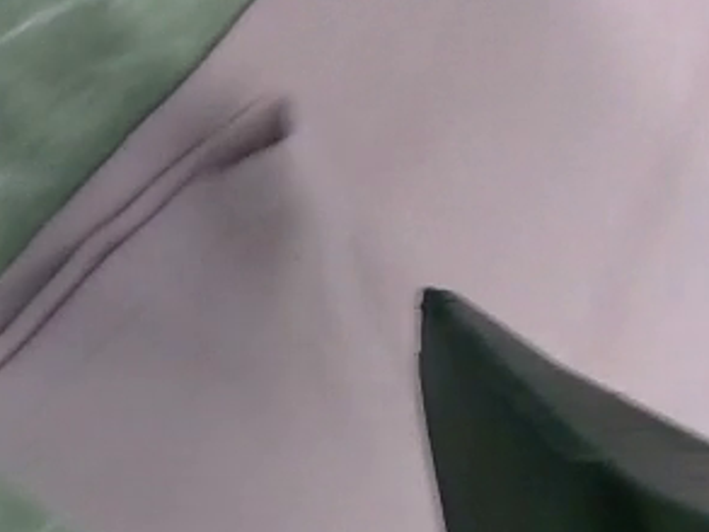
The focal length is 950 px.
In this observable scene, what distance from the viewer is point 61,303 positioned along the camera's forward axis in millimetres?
229

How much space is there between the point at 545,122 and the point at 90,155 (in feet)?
0.434

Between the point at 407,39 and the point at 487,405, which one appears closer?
the point at 487,405

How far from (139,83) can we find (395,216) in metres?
0.083

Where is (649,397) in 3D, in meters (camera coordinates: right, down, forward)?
(0.099, 0.044, 0.340)

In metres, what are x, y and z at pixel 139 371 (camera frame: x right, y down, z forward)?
(-0.056, 0.028, 0.246)

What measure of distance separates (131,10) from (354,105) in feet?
0.213

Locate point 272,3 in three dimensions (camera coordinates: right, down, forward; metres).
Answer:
(-0.020, -0.064, 0.228)

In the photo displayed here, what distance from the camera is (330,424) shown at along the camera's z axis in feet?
0.923

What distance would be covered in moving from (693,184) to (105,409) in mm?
196

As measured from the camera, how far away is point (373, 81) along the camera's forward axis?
248mm

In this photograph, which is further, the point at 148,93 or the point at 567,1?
the point at 567,1

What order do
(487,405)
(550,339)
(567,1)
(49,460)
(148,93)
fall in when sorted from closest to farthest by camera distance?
(487,405), (148,93), (49,460), (567,1), (550,339)

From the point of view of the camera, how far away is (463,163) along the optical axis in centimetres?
27.1

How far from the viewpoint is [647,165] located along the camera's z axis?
0.303m

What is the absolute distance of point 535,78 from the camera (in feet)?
0.893

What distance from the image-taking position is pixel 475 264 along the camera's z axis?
285mm

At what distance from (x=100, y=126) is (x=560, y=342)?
0.542 feet

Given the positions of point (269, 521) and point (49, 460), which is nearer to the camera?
point (49, 460)

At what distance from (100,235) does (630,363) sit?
0.616 feet

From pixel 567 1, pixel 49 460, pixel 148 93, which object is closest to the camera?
pixel 148 93

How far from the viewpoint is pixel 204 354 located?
0.831ft

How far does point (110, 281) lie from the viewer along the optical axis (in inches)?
9.19
